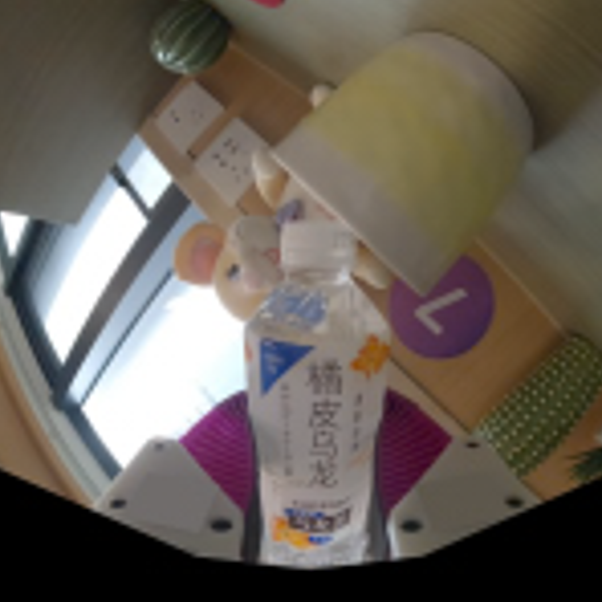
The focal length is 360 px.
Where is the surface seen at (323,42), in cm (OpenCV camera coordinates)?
(1.5, -17.5, 19.7)

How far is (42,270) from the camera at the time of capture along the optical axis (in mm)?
1486

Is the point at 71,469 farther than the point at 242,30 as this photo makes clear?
Yes

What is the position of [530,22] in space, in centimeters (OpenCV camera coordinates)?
(6.7, -7.6, 6.1)

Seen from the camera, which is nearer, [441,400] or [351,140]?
[351,140]

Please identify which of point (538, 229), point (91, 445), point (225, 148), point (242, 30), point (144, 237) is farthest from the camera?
point (91, 445)

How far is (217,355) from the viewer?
1186 mm

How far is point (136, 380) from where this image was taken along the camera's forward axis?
4.381 ft

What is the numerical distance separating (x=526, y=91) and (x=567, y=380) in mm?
285

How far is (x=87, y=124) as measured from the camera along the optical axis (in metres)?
0.39

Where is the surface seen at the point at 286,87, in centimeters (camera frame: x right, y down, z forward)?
(-2.0, -26.8, 39.4)

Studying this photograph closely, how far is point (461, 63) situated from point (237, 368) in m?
1.14

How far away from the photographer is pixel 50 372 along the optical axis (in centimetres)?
144.6

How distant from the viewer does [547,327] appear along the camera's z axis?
1.085 feet

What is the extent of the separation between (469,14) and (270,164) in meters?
0.25

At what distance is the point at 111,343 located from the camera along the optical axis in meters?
1.31

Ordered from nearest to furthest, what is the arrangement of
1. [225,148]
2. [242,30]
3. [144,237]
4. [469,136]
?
[469,136]
[242,30]
[225,148]
[144,237]

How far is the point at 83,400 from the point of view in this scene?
1.47 metres

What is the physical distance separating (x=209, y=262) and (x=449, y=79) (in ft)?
1.01

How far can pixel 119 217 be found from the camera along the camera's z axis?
1.25 metres

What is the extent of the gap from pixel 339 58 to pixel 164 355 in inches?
49.45

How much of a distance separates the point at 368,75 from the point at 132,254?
118.8 cm

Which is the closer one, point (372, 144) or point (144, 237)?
point (372, 144)
